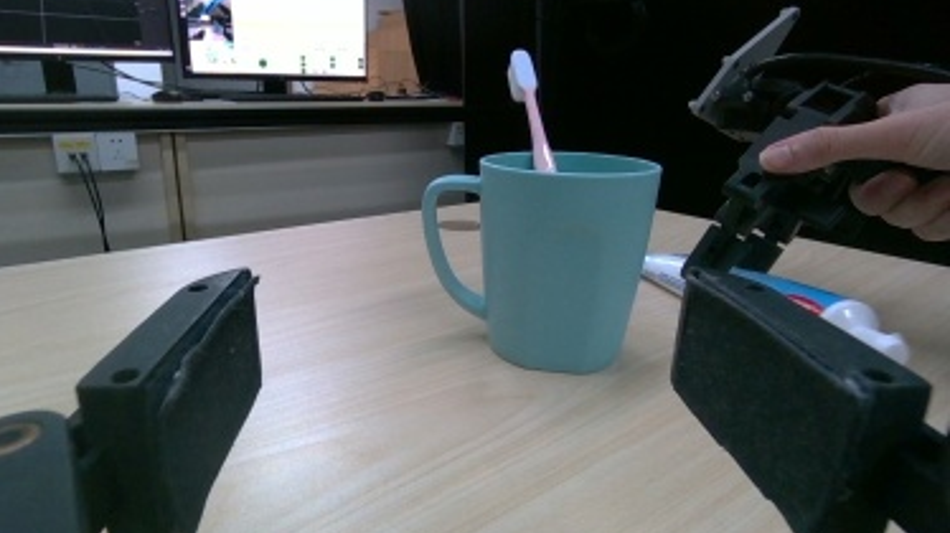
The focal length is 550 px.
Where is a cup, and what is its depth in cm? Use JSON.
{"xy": [567, 219], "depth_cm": 24.2}
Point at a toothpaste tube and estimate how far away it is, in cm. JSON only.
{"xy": [839, 308], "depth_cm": 27.3}
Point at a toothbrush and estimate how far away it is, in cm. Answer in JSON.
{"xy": [521, 69], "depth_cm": 32.7}
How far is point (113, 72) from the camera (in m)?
1.622
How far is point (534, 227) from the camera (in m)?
0.248
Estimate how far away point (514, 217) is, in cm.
25.3
